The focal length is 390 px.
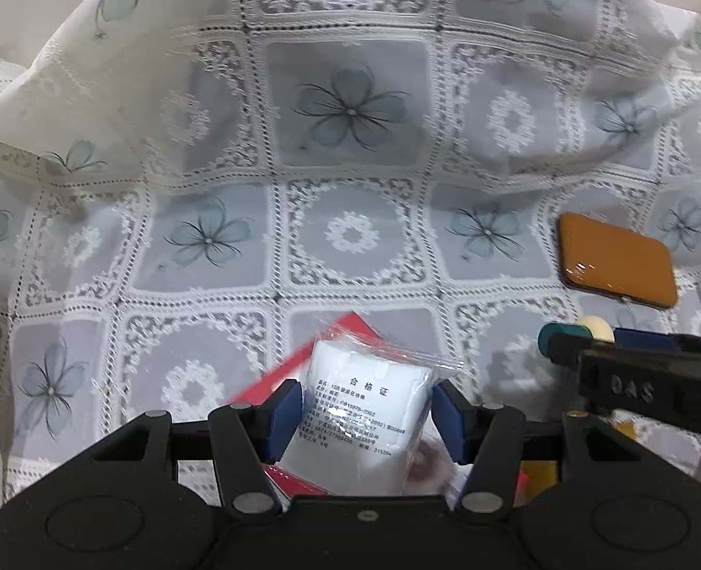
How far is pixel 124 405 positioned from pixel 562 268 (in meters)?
0.36

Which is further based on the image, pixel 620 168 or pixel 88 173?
pixel 620 168

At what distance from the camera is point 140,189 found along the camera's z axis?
0.984 feet

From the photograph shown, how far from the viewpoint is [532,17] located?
7.32 inches

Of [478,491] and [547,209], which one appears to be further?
[547,209]

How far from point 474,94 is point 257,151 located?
0.16 m

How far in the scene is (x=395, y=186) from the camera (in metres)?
0.31

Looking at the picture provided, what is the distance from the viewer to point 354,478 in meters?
0.13

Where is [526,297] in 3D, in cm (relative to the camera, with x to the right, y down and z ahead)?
(14.4, 0.9, 29.5)

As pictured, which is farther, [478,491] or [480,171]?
[480,171]

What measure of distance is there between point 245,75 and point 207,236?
0.13m

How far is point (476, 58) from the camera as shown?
0.21 meters

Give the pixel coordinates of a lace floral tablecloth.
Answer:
(356, 176)

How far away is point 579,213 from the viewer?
0.32m

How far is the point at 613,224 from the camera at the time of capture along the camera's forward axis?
32.1 centimetres

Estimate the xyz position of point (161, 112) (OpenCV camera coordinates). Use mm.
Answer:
(-133, -120, 229)

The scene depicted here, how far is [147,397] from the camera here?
0.22 metres

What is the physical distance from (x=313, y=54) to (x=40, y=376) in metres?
0.29
